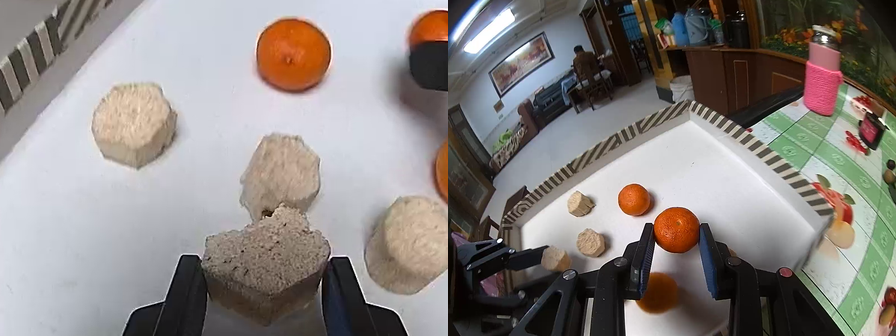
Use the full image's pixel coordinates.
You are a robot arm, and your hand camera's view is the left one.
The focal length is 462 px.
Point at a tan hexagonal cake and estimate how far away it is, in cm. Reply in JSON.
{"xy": [265, 269], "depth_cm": 11.6}
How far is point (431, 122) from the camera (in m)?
0.199
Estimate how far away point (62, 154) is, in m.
0.162
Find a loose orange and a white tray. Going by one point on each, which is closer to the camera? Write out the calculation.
Loose orange: at (294, 52), depth ≈ 18.0 cm
White tray: at (28, 241), depth ≈ 14.1 cm
Comparison: 14.1 < 18.0
Closer: white tray
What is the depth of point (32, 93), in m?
0.158
